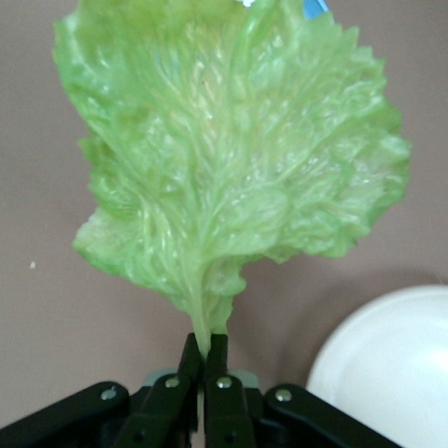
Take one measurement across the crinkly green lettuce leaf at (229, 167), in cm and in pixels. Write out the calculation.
Physical span ~ 12.4 cm
Edge pixels: (91, 181), (408, 149)
Span in pixels = sqrt((408 - 91)**2 + (181 - 149)**2) = 319 px
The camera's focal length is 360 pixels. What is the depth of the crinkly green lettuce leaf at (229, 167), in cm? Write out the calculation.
Depth = focal length * physical span / span in pixels = 360 * 12.4 / 319 = 14.0 cm
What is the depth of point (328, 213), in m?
0.137
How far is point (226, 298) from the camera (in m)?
0.159
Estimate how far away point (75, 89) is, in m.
0.137
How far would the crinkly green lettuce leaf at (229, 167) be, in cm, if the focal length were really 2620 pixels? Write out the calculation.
Depth = focal length * physical span / span in pixels = 2620 * 12.4 / 319 = 101.8 cm
